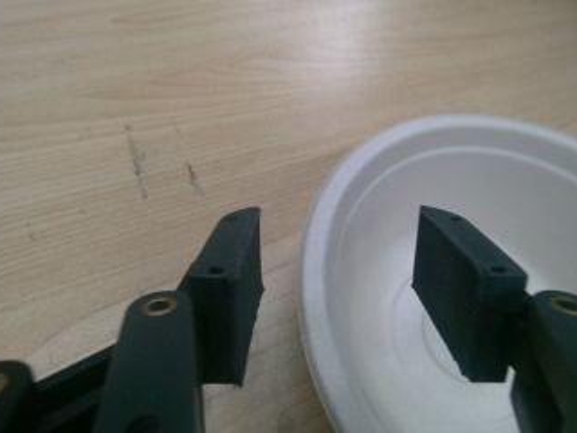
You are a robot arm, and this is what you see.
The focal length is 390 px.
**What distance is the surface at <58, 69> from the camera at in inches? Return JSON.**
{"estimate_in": 7.7}

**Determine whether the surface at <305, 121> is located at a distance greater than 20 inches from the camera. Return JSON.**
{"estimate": false}

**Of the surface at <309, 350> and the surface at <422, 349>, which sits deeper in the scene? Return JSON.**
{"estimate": "surface at <422, 349>"}

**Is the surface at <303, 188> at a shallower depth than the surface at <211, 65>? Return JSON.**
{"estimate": true}

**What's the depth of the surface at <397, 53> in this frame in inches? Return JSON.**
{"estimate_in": 8.9}

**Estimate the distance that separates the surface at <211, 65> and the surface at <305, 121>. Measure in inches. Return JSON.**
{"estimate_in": 2.4}

